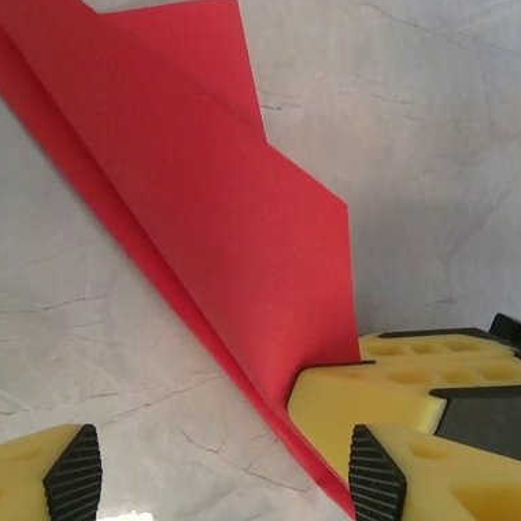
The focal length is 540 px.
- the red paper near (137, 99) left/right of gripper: left
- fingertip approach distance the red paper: 65 millimetres
